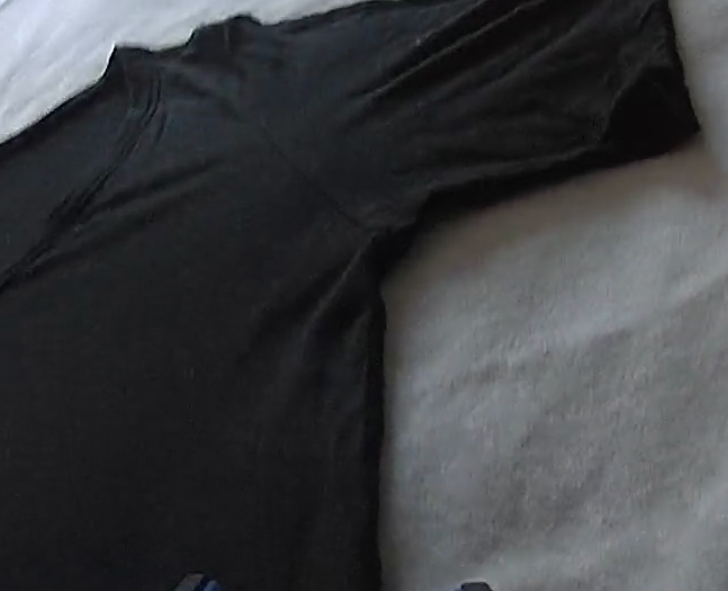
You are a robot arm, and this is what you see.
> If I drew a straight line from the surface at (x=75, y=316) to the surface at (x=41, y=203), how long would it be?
About 93 mm, straight-line.
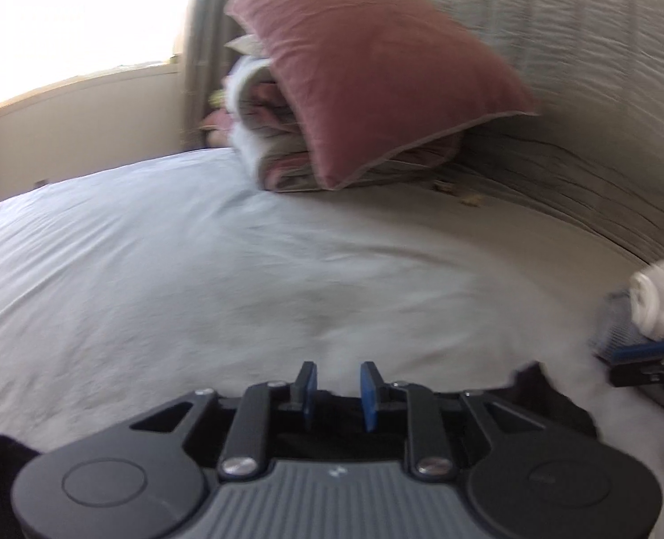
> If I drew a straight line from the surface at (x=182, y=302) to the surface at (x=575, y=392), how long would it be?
About 361 mm, straight-line.
